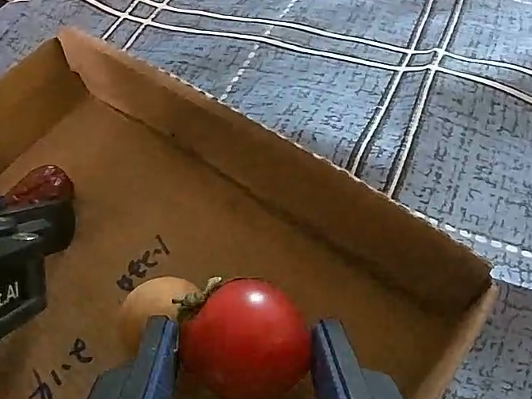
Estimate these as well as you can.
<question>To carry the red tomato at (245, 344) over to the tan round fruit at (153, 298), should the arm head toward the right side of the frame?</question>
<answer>no</answer>
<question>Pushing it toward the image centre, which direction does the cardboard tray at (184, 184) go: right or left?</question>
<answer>right</answer>
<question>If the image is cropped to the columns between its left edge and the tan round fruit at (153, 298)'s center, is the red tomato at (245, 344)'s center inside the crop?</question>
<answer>no</answer>
